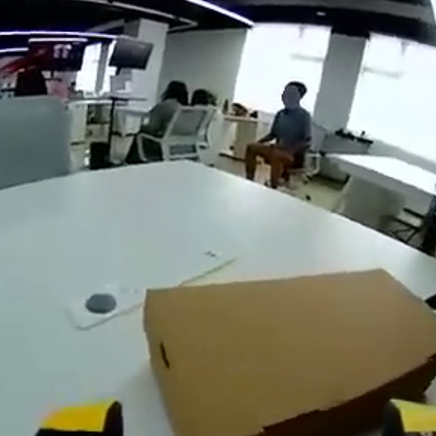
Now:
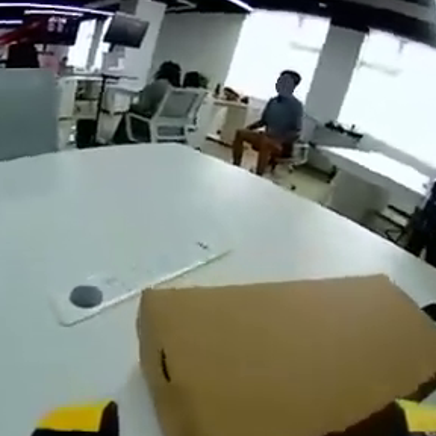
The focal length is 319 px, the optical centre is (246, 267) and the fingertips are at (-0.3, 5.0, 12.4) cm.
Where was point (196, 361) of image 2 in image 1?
[193, 348]
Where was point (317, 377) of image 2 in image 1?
[309, 360]
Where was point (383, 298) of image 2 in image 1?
[380, 290]
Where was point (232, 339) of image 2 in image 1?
[228, 330]
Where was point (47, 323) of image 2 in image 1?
[62, 329]
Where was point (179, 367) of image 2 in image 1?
[179, 357]
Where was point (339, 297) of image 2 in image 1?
[335, 290]
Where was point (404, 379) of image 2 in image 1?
[402, 361]
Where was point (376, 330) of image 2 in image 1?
[370, 318]
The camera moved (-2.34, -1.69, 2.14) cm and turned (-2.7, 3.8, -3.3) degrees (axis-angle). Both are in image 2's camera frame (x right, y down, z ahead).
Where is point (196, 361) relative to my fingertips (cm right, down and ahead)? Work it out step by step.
In image 1: (193, 348)
Lens distortion: small
Corrected for the turn = (193, 348) rotated by (2.7, -3.8, 3.3) degrees = (167, 329)
Disparity in y = 329 − 361 = -32 px
Pixels from centre = 329 − 267 = 62 px
Depth = (focal length × move down − pixels from centre × move ahead) ÷ disparity = (319 × (-1.69) − 62 × 2.14) ÷ (-32) = (-539.11 − 132.68) ÷ (-32) = -671.79 ÷ (-32) = 21.0 cm
Right of the camera ≈ -3.4 cm
Down from the camera ≈ 6.5 cm
From the fingertips = (right, down, depth) − fingertips = (-3.4, 6.5, 21.0) − (-0.3, 5.0, 12.4) = (-3.1, 1.5, 8.6) cm
Would closing now pinch that exact spot? no
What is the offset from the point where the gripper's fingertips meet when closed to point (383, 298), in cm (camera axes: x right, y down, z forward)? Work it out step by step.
In image 1: (380, 290)
Lens distortion: noticeable, but triangulation still works here
Corrected for the turn = (380, 290) rotated by (2.7, -3.8, 3.3) degrees = (354, 281)
Disparity in x = 354 − 383 = -29 px
Pixels from centre = 354 − 246 = 108 px
Depth = (focal length × move right − pixels from centre × move ahead) ÷ disparity = (319 × (-2.34) − 108 × 2.14) ÷ (-29) = (-746.46 − 231.12) ÷ (-29) = -977.58 ÷ (-29) = 33.7 cm
Right of the camera ≈ 15.5 cm
Down from the camera ≈ 3.6 cm
From the fingertips = (right, down, depth) − fingertips = (15.5, 3.6, 33.7) − (-0.3, 5.0, 12.4) = (15.8, -1.4, 21.3) cm
Would closing now pinch that exact spot? no
